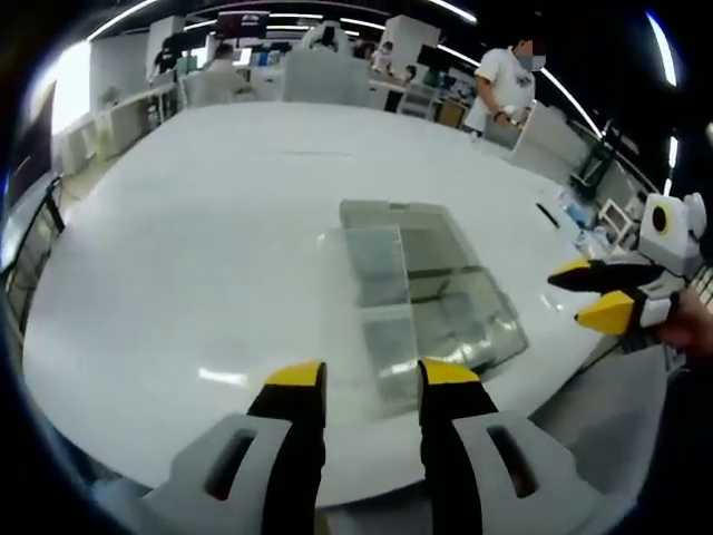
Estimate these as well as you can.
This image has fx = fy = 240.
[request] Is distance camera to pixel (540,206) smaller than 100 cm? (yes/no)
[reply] yes
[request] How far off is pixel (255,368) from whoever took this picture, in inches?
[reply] 7.1 in
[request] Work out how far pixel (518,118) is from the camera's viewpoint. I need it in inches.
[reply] 39.8 in
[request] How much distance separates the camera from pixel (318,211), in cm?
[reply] 34.6 cm
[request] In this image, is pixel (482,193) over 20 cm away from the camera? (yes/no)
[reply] yes
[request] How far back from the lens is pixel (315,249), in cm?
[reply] 29.3 cm
